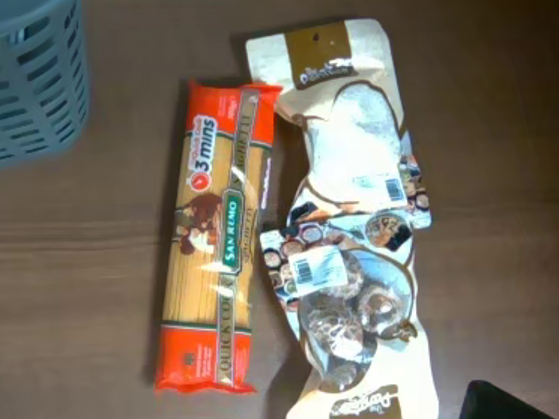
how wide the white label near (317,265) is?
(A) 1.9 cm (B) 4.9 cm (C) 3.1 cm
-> (B)
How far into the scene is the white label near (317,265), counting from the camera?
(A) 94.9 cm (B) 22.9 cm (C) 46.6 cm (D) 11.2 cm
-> (C)
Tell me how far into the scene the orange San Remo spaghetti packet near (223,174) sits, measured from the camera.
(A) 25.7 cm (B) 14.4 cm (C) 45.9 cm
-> (C)
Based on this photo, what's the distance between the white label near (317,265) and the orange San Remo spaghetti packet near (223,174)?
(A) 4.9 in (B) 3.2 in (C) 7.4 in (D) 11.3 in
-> (A)
